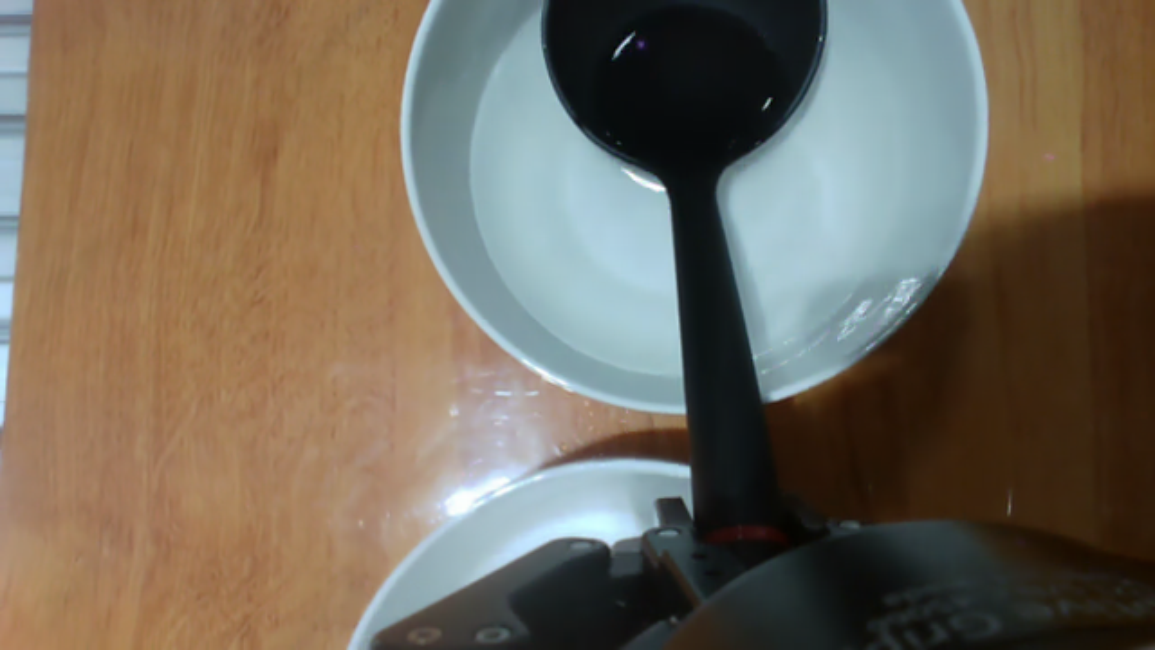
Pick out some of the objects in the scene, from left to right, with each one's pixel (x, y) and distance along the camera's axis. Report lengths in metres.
1. white bowl: [610, 502]; 0.289 m
2. white bowl: [843, 222]; 0.306 m

